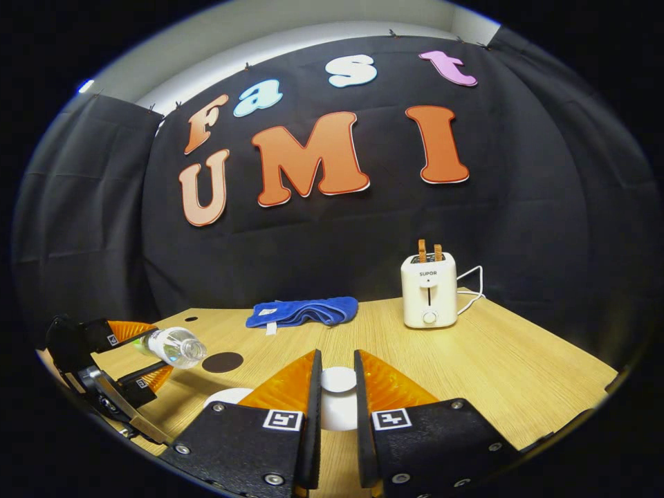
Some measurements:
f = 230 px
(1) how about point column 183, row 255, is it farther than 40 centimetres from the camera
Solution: Yep.
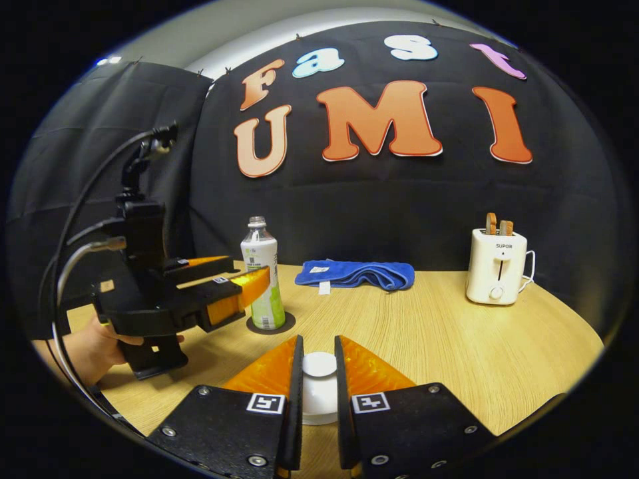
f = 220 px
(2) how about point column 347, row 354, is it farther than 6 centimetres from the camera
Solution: Yep.
